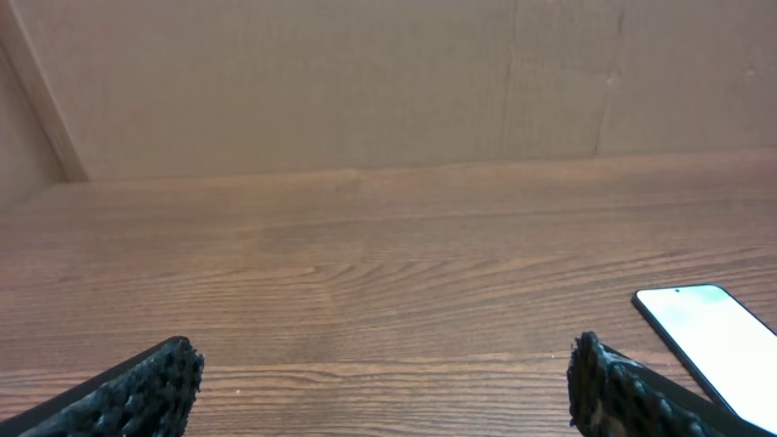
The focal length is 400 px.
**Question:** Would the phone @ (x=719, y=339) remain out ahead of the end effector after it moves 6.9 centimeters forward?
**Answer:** yes

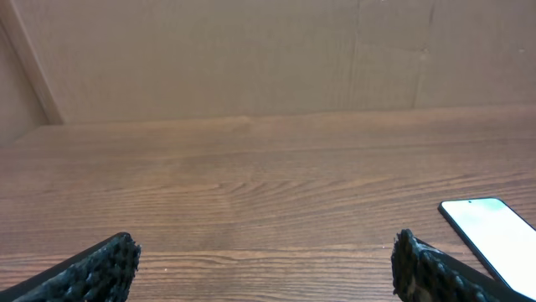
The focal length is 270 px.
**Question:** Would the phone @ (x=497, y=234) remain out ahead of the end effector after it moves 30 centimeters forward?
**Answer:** no

